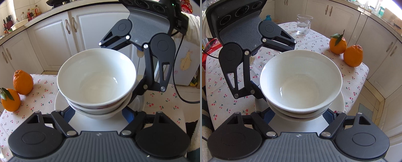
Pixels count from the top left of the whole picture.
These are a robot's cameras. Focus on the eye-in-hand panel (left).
Say the depth of the cherry-print tabletop @ (40, 94).
Answer:
25.7 centimetres
Camera-to-white plate @ (62, 104) range?
Answer:
18.9 centimetres
whats closer to the camera pixel (59, 48) or pixel (153, 79)
Answer:
pixel (153, 79)
Give me the range from the camera to pixel (27, 65).
Answer:
86.9 centimetres
What's the as-the-crow-flies distance from the cherry-print tabletop @ (40, 94) to the white plate @ (62, 104)?
Answer:
13.0 centimetres
How much further from the lens than pixel (113, 94) is pixel (94, 46)?
Answer:
64.0 centimetres
Which is closer to where the photo was taken from, pixel (35, 31) or pixel (138, 117)?
Answer:
pixel (138, 117)
